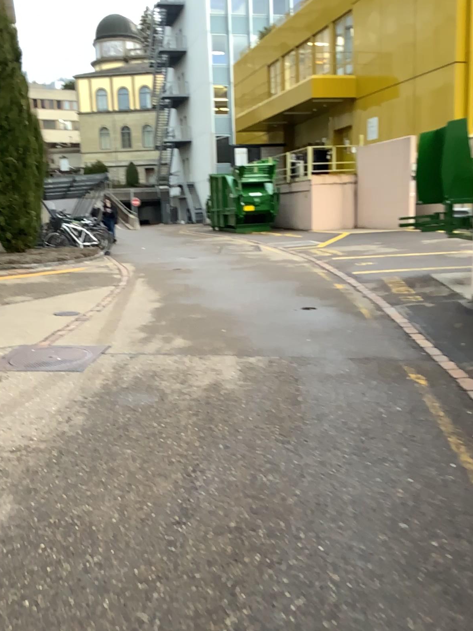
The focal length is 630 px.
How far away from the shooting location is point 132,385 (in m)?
4.48

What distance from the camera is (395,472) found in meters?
3.16

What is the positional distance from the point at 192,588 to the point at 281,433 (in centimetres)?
150

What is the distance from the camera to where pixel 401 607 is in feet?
7.06

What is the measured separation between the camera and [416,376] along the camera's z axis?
4637 mm

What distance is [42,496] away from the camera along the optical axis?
290 cm

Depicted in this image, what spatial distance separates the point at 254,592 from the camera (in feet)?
7.29

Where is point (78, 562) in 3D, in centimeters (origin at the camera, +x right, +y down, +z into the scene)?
(-60, 95, 239)

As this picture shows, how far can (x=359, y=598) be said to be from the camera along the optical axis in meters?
2.20

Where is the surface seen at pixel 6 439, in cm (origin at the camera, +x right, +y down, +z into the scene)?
(-131, 71, 356)

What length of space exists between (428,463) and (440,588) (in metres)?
1.06

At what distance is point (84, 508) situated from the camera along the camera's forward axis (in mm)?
2788

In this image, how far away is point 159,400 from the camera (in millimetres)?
4180

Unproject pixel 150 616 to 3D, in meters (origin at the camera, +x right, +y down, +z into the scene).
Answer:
(-0.29, 1.00, 2.09)

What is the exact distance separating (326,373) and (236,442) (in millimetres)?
1425

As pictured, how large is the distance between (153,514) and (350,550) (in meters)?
0.85
